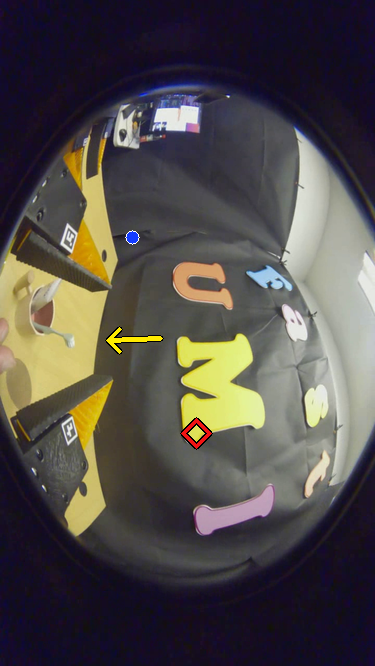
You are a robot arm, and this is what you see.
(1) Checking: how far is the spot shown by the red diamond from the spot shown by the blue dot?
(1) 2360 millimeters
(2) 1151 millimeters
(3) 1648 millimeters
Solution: 2
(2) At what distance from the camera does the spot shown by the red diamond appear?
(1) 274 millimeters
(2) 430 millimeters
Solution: 2
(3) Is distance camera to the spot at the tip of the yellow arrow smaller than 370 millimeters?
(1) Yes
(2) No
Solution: 2
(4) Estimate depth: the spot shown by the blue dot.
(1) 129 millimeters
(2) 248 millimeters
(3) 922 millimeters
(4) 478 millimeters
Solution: 3
